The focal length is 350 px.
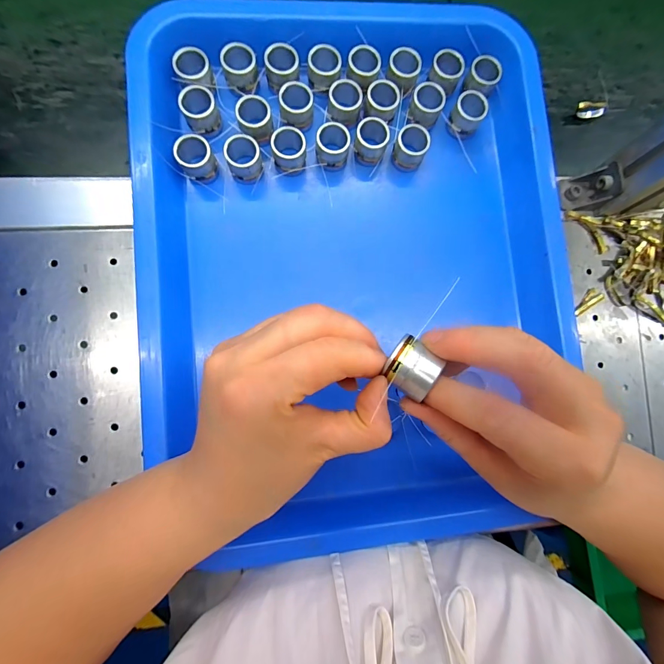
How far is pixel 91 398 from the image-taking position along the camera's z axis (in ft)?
0.836

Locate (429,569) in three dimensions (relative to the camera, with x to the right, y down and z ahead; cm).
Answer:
(6.0, 14.3, 20.6)

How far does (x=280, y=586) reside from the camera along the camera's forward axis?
20.1 centimetres

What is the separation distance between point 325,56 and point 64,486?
1.181 ft

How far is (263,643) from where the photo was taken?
17.7 cm

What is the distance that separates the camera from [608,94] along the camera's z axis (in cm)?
31.8

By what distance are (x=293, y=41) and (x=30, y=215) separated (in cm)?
23.2

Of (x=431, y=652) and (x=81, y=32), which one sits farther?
(x=81, y=32)

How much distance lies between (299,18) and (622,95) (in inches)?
11.88

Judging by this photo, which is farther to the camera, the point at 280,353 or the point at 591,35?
the point at 591,35

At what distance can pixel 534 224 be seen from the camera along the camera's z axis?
0.864 ft

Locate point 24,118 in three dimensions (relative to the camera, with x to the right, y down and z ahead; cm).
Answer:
(-23.1, -16.1, 28.3)

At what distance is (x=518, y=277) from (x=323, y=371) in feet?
0.705

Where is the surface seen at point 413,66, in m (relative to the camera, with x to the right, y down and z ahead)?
(0.064, -0.205, 0.274)

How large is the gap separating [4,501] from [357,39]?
413 mm

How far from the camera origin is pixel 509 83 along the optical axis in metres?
0.277

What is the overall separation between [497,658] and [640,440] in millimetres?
216

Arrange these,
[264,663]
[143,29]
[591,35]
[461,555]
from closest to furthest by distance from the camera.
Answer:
[264,663] < [461,555] < [143,29] < [591,35]

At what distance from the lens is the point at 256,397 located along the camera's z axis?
128 mm

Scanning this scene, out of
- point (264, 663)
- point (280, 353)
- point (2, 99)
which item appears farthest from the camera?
point (2, 99)

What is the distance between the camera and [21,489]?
0.806ft

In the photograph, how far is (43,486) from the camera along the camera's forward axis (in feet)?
0.808

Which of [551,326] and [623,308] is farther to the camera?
[623,308]
